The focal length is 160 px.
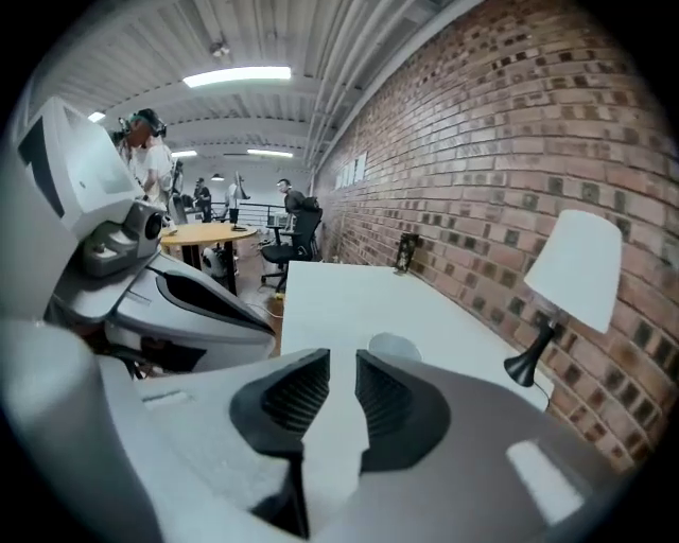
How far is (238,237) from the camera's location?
42.83 inches

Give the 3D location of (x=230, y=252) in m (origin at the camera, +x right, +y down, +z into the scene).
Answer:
(-1.060, -0.166, 1.367)

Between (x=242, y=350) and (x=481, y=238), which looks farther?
(x=481, y=238)

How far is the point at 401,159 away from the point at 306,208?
1312 mm

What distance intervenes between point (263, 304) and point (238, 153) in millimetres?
5075

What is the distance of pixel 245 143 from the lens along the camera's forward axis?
145.20 inches

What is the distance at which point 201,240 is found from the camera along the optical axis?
2.934ft

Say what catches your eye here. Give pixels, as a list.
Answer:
- cup (395, 347)

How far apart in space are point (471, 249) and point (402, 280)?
312 mm

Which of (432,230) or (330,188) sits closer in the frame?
(432,230)

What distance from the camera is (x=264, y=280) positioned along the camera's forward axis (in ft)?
6.78

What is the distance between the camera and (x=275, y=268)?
2.53m

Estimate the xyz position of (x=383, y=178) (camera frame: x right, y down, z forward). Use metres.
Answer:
(0.327, -0.699, 1.108)

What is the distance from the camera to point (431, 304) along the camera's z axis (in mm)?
513

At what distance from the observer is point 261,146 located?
3.83m

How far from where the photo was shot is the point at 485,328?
0.40 metres

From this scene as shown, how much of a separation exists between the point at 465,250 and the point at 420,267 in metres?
0.25

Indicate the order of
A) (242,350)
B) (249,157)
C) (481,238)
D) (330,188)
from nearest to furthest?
(242,350), (481,238), (330,188), (249,157)
